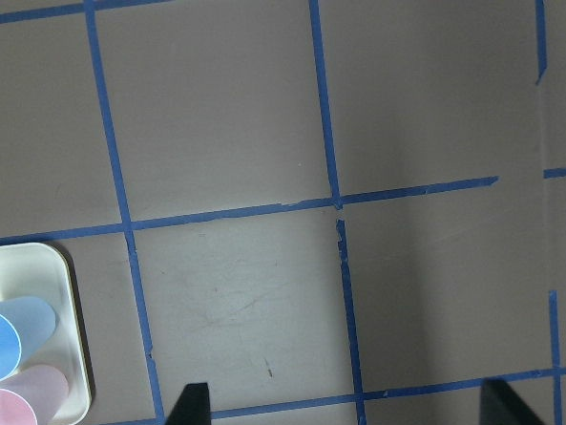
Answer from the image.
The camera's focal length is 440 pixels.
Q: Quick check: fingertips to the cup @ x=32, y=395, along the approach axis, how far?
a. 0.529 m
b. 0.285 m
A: b
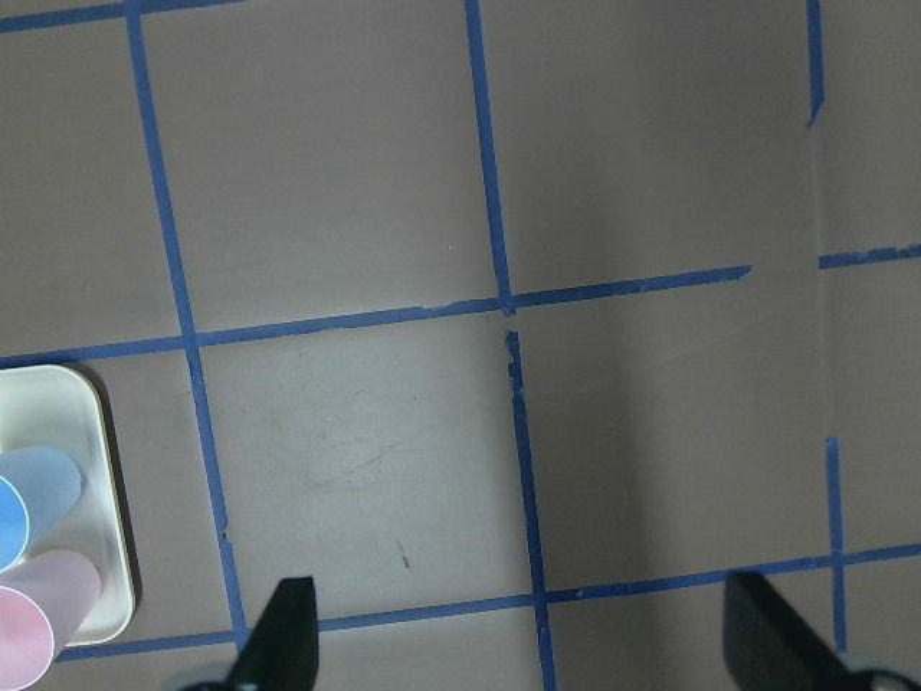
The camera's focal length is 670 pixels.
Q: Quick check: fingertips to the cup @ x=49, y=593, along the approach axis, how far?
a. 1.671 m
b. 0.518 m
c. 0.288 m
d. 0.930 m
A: c
